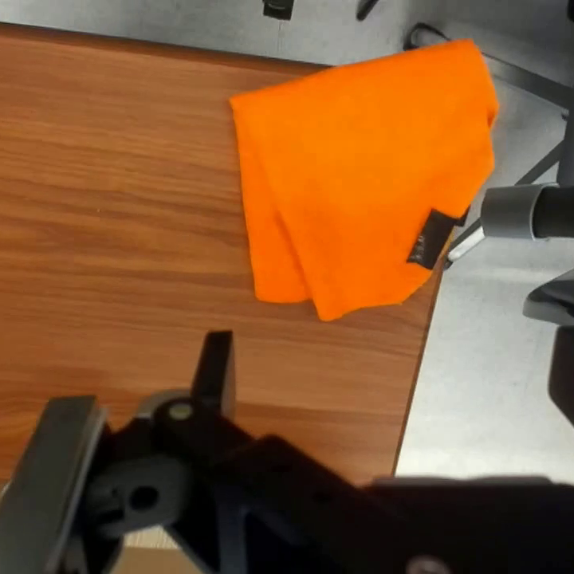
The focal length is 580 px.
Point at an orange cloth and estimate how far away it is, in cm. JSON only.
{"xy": [367, 152], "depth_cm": 37.7}
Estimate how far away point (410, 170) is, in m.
0.38
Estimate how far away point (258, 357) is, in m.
0.44
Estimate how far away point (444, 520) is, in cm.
8.7
